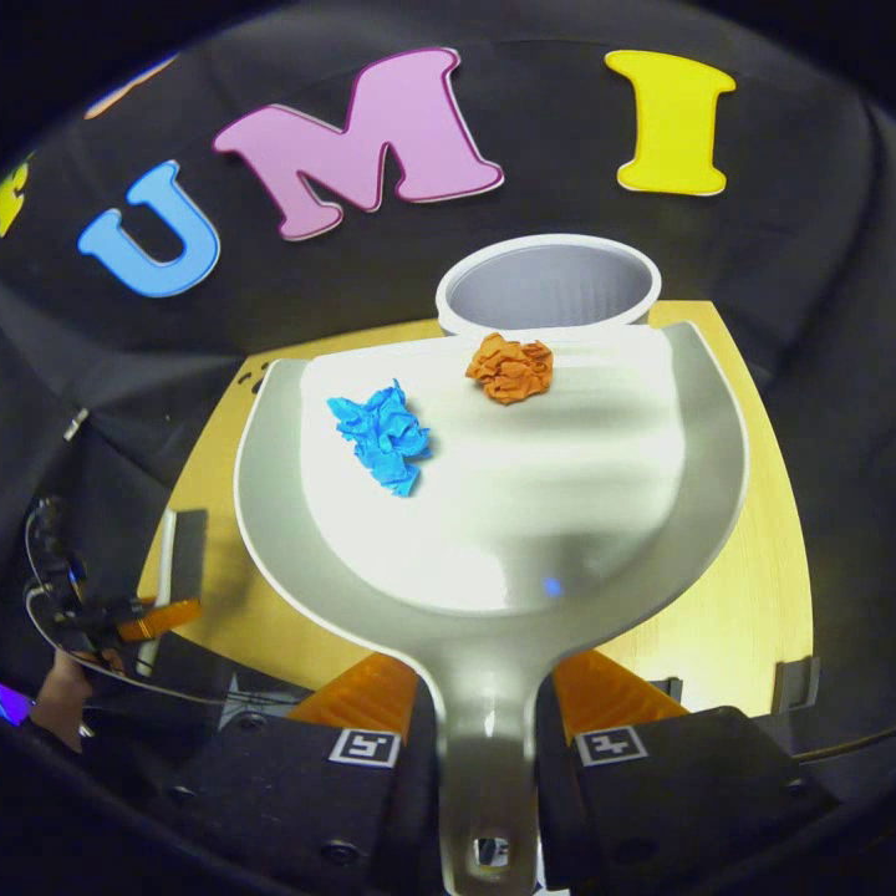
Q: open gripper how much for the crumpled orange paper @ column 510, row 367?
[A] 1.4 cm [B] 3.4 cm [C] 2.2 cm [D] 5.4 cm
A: B
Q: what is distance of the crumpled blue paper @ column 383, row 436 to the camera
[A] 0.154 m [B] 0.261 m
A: A
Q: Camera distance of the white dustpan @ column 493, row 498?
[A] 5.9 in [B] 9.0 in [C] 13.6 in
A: A
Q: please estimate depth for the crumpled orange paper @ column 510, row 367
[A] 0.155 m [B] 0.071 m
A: A
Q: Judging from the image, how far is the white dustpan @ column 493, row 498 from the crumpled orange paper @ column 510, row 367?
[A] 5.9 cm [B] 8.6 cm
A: A
